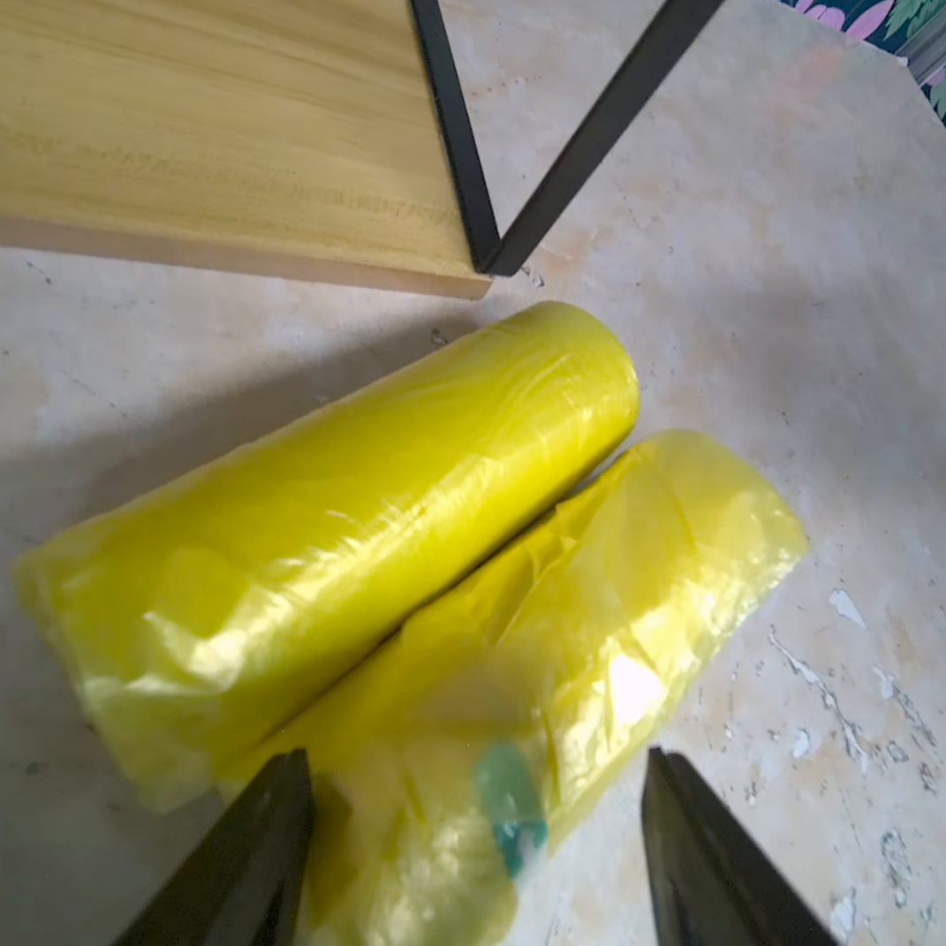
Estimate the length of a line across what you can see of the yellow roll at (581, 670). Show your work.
Actual size ≈ 13.1 cm
Edges: (306, 905), (781, 500)
Size in the image = √((781 - 306)² + (905 - 500)²) = 624 px
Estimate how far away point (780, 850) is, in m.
0.184
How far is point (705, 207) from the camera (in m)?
0.314
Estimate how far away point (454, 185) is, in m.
0.214
